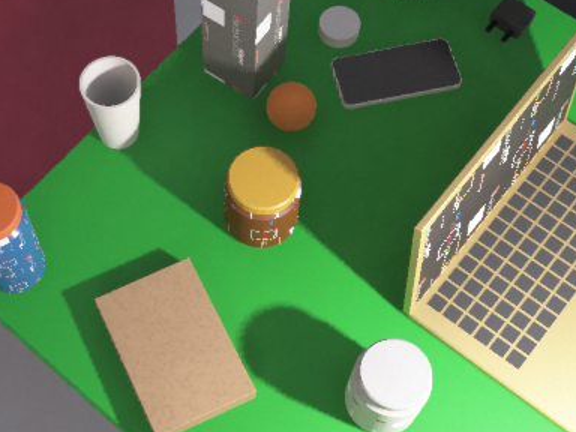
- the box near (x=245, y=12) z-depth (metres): 1.083
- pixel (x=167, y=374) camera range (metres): 1.057
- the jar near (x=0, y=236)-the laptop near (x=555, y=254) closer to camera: jar
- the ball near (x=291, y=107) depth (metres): 1.166
